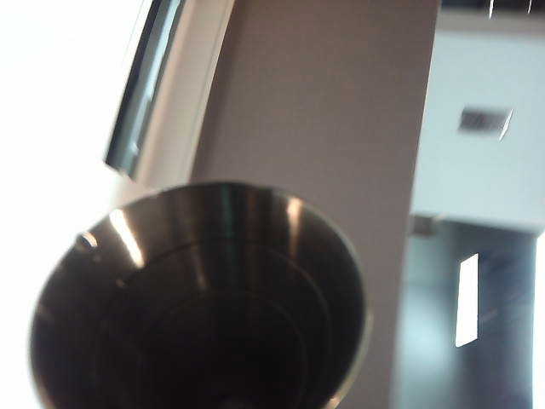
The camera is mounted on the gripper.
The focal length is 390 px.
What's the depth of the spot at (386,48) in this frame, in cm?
approx. 52.3 cm
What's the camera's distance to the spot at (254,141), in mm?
approx. 529 mm
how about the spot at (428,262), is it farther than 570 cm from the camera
no
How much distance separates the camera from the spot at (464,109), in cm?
approx. 212.3 cm
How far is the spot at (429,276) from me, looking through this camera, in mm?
approx. 2997 mm
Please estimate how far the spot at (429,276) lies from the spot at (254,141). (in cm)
approx. 282.3 cm
